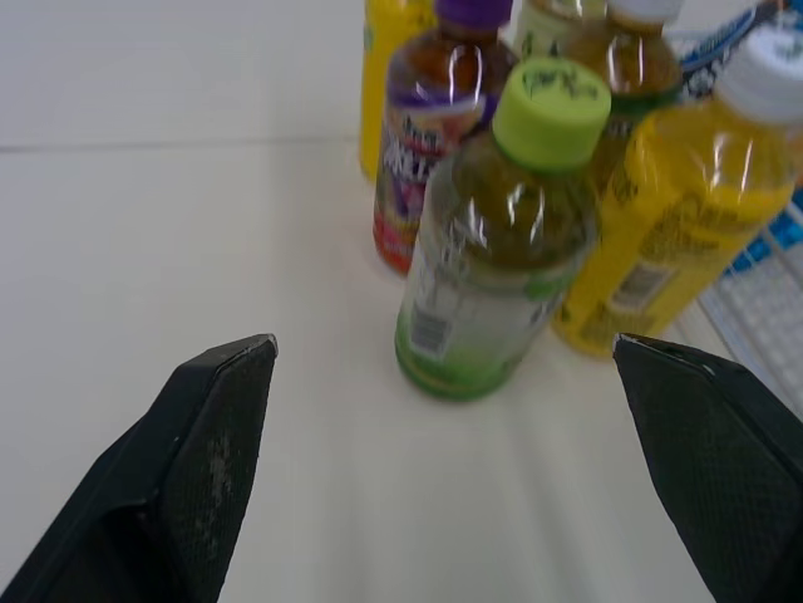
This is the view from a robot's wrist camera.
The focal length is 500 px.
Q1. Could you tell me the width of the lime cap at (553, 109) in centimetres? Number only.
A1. 3.0

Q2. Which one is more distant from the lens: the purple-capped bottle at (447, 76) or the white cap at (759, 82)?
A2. purple-capped bottle

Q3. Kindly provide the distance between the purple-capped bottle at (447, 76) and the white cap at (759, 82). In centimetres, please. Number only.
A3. 10.4

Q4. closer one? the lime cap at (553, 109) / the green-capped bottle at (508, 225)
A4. lime cap

